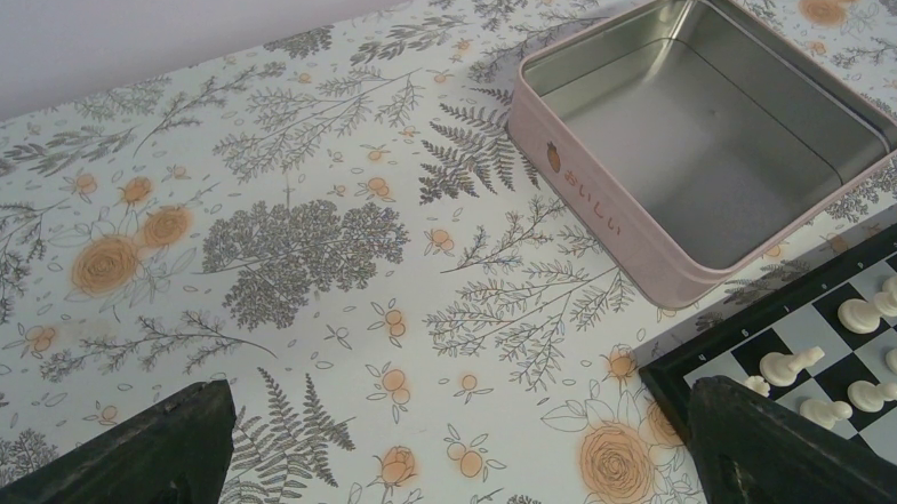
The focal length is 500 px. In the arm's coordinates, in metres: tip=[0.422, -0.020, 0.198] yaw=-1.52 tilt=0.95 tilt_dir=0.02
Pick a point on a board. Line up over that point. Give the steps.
Board: at (789, 321)
Where the gripper would land: (447, 471)
Error right in the image ≈ 0.198 m
Error up in the image ≈ 0.076 m
Image right, in the arm's axes = (cos(yaw), sin(yaw)) = (cos(-1.52), sin(-1.52)) = (0.051, -0.999)
Image up, in the arm's axes = (-sin(yaw), cos(yaw)) = (0.999, 0.051)
Move = error right × image right + error up × image up = 0.198 × (0.051, -0.999) + 0.076 × (0.999, 0.051) = (0.086, -0.194) m
Target = tip + move = (0.422, -0.020) + (0.086, -0.194) = (0.508, -0.214) m
Length of the move = √(0.086² + (-0.194)²) = 0.212 m
Lined up to begin with (within 0.02 m)? 0.212 ≥ 0.02, so no
